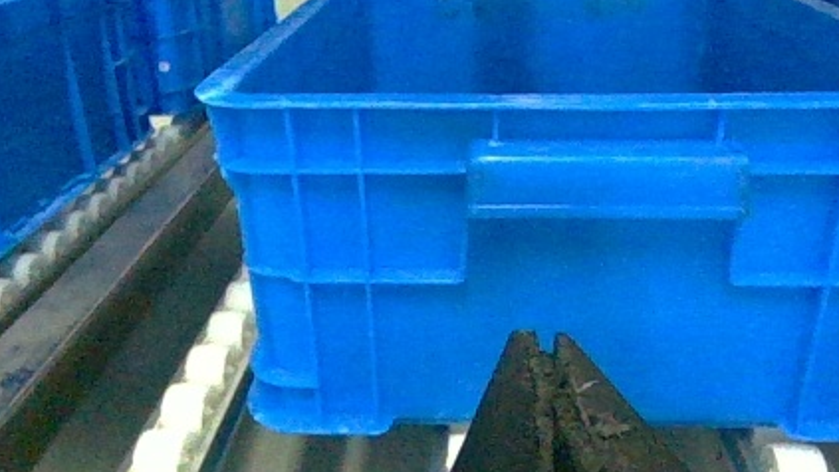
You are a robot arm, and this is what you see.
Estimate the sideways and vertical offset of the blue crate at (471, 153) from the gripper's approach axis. left 0.1 cm; down 6.0 cm
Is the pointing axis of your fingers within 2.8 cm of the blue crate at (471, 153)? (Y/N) N
